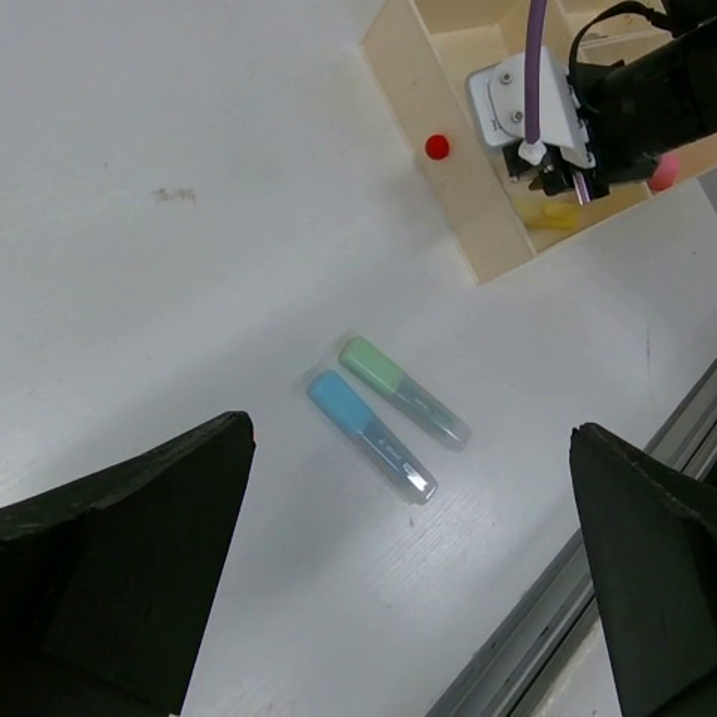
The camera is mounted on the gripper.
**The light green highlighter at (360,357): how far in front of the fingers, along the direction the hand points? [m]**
0.182

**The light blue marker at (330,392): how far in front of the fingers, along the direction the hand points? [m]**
0.152

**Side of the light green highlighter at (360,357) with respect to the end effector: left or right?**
left

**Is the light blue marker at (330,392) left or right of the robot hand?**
left

